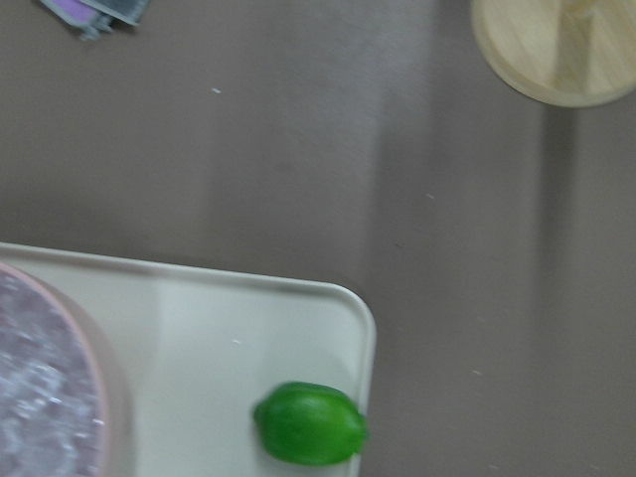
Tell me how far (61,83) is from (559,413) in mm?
442

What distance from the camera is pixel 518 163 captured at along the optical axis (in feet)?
1.123

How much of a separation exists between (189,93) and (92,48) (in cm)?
8.6

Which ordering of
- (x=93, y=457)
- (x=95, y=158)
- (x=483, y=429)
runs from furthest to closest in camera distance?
(x=95, y=158) > (x=483, y=429) > (x=93, y=457)

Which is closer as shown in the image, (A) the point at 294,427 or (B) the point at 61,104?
(A) the point at 294,427

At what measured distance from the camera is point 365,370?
1.051 feet

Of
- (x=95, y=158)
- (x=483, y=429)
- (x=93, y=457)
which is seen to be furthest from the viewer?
(x=95, y=158)

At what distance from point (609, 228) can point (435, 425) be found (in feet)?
0.627

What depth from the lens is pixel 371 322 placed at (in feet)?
1.049

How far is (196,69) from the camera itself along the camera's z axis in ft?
1.169

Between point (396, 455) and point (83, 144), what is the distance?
1.059 feet

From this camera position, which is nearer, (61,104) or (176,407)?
(176,407)

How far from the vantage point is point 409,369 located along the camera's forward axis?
325mm

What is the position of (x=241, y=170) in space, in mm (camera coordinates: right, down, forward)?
(-58, -50, 345)

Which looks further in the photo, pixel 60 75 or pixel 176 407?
pixel 60 75

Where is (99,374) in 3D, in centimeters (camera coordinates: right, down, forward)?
(-11.6, 7.3, 24.3)

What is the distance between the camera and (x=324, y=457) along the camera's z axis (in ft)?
0.903

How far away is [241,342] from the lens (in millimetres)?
327

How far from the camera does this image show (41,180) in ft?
1.137

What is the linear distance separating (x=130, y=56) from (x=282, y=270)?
0.206 m

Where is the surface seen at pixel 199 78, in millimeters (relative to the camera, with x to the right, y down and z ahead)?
(-93, -123, 355)

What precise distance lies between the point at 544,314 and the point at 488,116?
151 mm

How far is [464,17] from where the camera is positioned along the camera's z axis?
35.8 cm
